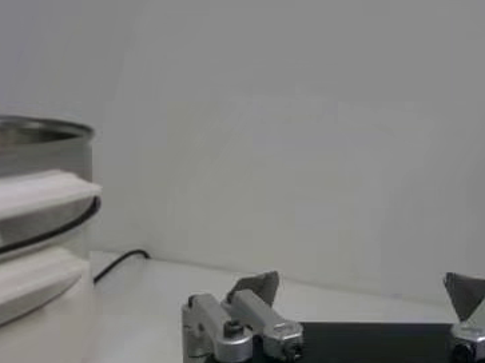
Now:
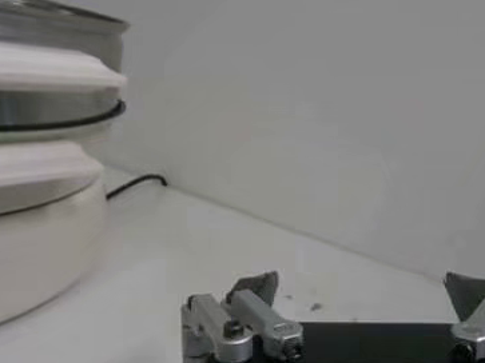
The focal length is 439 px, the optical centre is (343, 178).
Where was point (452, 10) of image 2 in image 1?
[377, 62]
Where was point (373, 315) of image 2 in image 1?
hidden
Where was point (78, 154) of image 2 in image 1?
[66, 257]
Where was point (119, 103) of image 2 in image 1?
[94, 200]
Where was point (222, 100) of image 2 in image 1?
[188, 171]
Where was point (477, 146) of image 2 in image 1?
[422, 176]
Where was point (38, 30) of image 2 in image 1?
[18, 162]
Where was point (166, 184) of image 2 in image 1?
[148, 257]
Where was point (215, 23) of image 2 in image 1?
[171, 103]
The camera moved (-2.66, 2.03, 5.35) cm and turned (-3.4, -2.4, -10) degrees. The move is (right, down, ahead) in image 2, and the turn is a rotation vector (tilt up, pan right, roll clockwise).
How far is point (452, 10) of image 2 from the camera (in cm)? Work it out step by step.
Match in image 1: (377, 62)
Lens distortion: small
Corrected for the turn = (377, 62) rotated by (3.4, 2.4, 10) degrees = (419, 43)
Shift in x = 419 - 452 = -33 px
Pixels from centre = 419 - 343 = 76 px
Depth = (focal length × move right - pixels from centre × move ahead) / shift = (439 × (-2.66) - 76 × 5.35) / (-33) = (-1167.74 - 406.6) / (-33) = -1574.34 / (-33) = 47.7 cm
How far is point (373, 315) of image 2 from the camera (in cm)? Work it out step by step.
Match in image 1: hidden, so can't triangulate
Depth ≈ 44.2 cm
